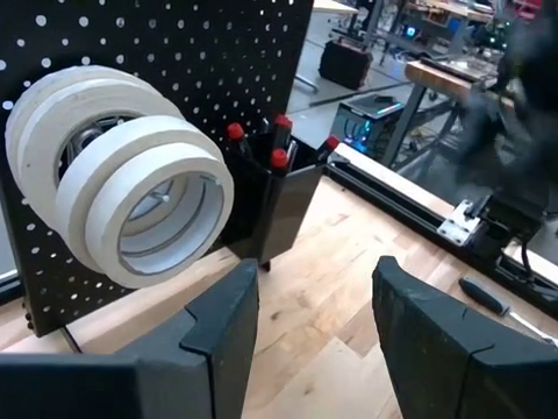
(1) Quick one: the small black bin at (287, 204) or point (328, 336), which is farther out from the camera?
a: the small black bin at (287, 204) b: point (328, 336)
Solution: b
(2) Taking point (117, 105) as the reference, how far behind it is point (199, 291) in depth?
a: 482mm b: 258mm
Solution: b
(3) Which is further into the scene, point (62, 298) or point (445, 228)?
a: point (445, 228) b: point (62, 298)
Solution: a
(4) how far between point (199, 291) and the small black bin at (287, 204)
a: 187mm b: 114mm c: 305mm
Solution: a
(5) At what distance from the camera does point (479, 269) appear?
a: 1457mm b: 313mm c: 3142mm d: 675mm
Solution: d
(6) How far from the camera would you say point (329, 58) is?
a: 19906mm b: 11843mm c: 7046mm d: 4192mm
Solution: d
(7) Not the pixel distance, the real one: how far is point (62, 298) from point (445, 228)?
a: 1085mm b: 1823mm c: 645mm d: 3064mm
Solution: c
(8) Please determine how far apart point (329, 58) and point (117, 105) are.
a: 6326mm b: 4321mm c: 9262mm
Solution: b
